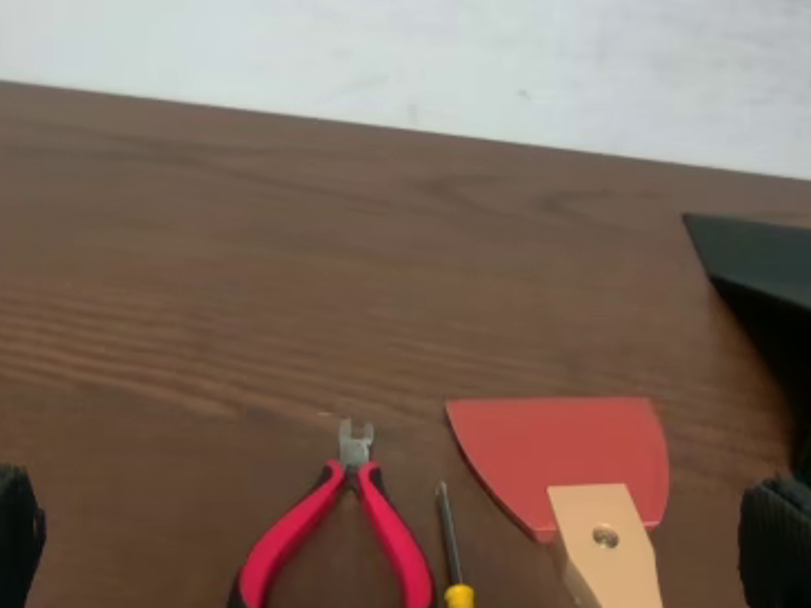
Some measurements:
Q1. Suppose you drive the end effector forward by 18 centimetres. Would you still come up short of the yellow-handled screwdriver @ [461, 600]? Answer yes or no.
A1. No.

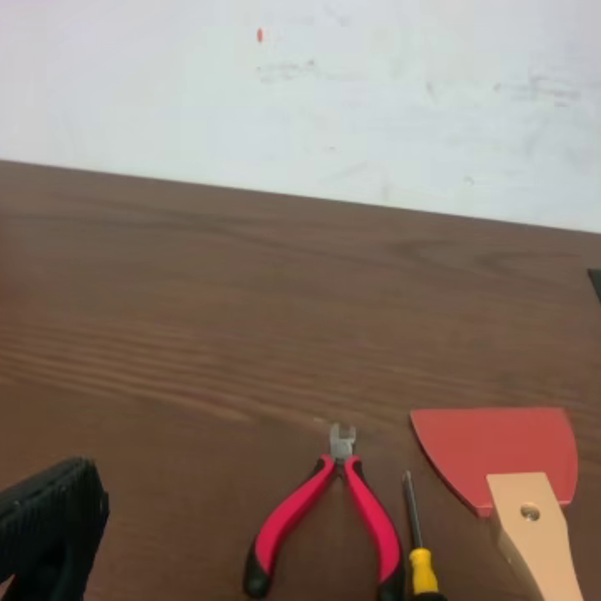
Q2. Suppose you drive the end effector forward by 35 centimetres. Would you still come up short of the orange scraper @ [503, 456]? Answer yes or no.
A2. No.

